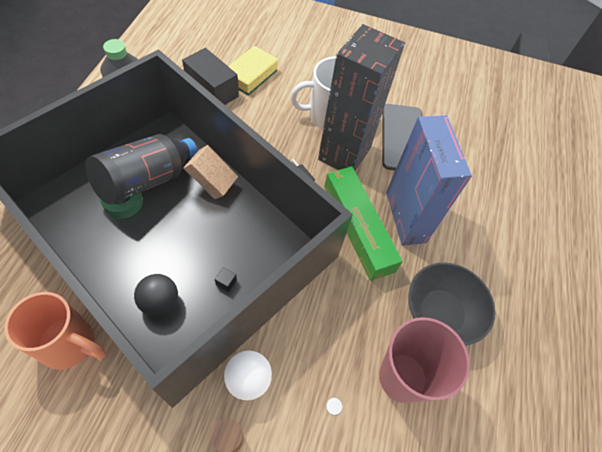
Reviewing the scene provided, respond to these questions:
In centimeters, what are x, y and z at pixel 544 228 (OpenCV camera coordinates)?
(39.1, 0.4, 72.2)

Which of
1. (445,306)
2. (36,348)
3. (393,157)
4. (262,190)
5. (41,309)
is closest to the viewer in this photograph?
(36,348)

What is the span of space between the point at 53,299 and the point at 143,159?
21.5cm

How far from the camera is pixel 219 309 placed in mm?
608

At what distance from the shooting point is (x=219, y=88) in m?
0.760

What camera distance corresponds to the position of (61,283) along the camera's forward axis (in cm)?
61.2

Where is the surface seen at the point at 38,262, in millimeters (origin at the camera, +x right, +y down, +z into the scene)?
(-364, 51, 624)

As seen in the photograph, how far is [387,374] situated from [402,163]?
29.6 centimetres

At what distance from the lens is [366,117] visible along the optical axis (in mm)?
627

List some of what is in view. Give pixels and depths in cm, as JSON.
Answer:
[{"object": "box", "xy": [358, 96], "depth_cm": 60.4}, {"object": "ball", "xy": [156, 294], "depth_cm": 55.7}]

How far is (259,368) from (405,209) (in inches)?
12.04

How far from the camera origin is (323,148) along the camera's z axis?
72.6 cm

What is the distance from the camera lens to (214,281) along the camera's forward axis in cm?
61.3

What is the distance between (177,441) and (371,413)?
0.770 feet

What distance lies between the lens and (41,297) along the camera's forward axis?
20.47 inches

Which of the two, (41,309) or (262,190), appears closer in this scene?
(41,309)

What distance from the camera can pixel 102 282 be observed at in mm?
614
